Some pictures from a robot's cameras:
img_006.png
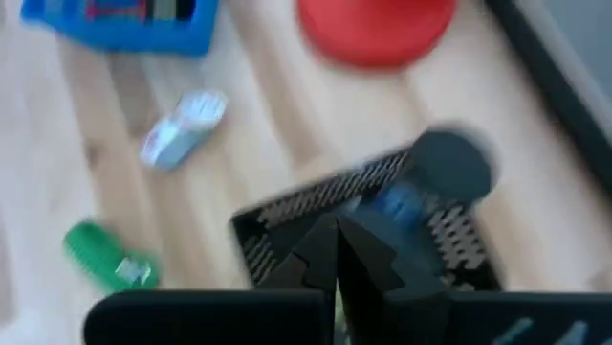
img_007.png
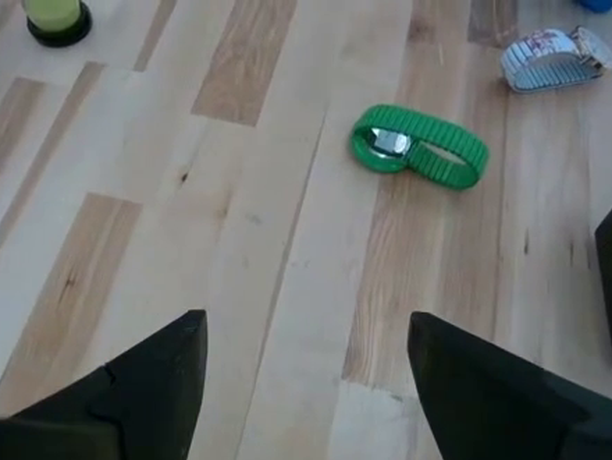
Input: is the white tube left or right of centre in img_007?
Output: right
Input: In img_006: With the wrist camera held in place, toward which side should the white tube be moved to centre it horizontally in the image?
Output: right
